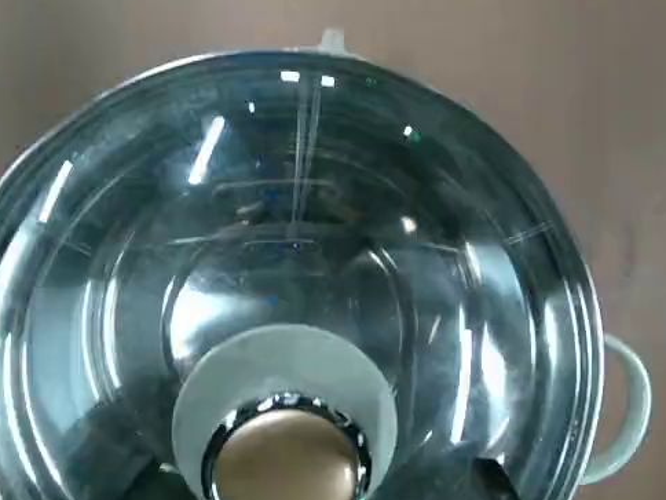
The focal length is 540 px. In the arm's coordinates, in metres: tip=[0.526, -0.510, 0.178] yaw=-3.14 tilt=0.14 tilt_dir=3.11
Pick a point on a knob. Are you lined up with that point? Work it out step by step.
Knob: at (286, 470)
Where the gripper would land: (318, 467)
Error right in the picture ≈ -0.009 m
Error up in the picture ≈ 0.012 m
Picture right, in the arm's axes = (cos(yaw), sin(yaw)) = (cos(-3.14), sin(-3.14)) = (-1.000, -0.002)
Picture up, in the arm's axes = (-sin(yaw), cos(yaw)) = (0.002, -1.000)
Move = error right × picture right + error up × picture up = -0.009 × (-1.000, -0.002) + 0.012 × (0.002, -1.000) = (0.009, -0.012) m
New position = tip + move = (0.526, -0.510) + (0.009, -0.012) = (0.535, -0.522) m
Distance to move = √(0.009² + (-0.012)²) = 0.015 m
Lined up (within 0.02 m)? 0.015 < 0.02, so yes
